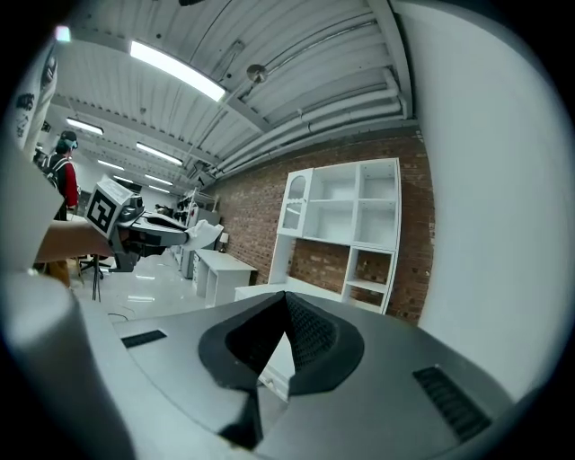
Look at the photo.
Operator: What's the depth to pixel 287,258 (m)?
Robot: 1.47
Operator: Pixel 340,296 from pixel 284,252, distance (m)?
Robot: 0.68
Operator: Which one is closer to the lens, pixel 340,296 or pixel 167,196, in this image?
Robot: pixel 340,296
